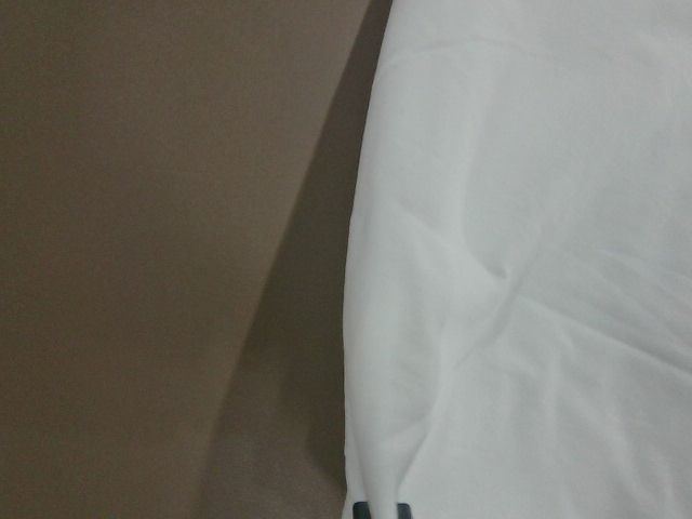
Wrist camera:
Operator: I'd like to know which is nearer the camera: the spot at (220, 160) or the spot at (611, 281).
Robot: the spot at (220, 160)
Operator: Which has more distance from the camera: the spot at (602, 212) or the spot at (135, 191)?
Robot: the spot at (602, 212)
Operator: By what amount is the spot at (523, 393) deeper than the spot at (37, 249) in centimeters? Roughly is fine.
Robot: ~4 cm
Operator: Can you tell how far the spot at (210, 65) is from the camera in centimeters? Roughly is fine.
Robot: ~18 cm
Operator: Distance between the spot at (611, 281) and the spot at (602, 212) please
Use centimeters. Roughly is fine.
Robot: ~3 cm
